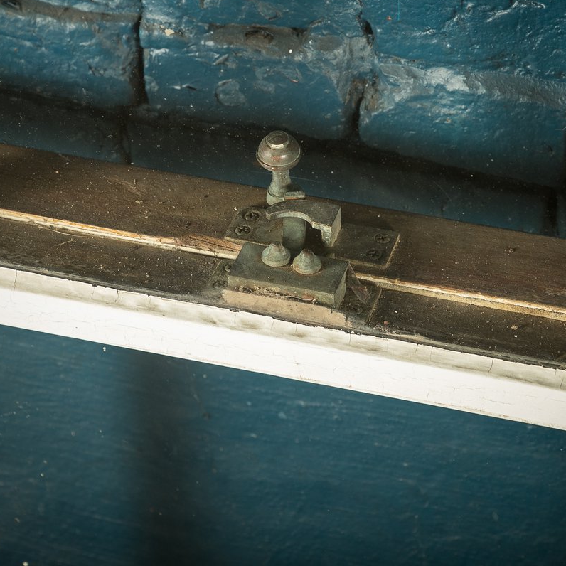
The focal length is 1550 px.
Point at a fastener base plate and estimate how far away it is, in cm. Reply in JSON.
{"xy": [342, 249], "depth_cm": 70.1}
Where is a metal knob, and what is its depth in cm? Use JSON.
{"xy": [279, 165], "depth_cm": 67.8}
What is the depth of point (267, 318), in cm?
68.6
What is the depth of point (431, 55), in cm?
78.1
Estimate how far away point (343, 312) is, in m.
0.676
